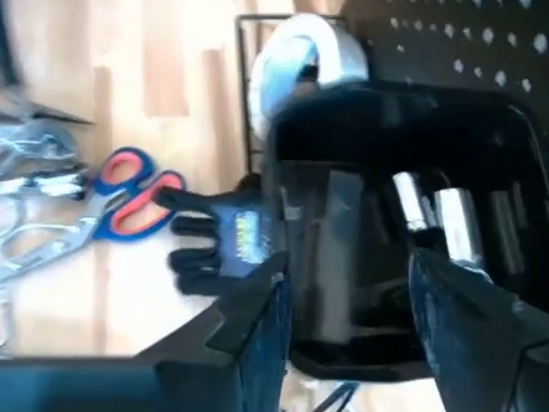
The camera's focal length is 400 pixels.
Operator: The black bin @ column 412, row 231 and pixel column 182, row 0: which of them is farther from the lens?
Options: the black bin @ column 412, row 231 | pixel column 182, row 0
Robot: pixel column 182, row 0
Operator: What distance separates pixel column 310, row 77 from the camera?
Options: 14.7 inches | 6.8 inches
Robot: 14.7 inches
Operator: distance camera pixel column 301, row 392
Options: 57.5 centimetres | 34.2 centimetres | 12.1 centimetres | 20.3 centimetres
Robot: 34.2 centimetres
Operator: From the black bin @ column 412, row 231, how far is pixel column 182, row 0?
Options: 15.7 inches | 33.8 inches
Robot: 15.7 inches
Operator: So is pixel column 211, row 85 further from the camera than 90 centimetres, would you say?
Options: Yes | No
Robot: No
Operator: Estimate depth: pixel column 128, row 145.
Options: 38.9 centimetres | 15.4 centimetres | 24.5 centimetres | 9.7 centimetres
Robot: 38.9 centimetres
